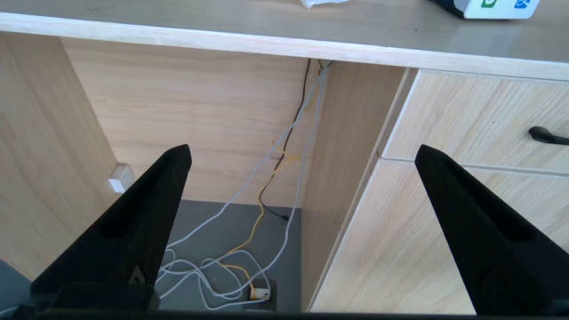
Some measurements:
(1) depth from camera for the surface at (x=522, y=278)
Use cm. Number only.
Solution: 7.3
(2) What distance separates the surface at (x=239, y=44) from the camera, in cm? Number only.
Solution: 26.5
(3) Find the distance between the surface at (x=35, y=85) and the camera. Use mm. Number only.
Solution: 716
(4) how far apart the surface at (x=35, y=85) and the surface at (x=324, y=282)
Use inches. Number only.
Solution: 33.2
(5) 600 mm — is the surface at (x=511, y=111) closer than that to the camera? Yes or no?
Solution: yes
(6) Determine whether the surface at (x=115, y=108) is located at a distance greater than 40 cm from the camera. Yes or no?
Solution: yes
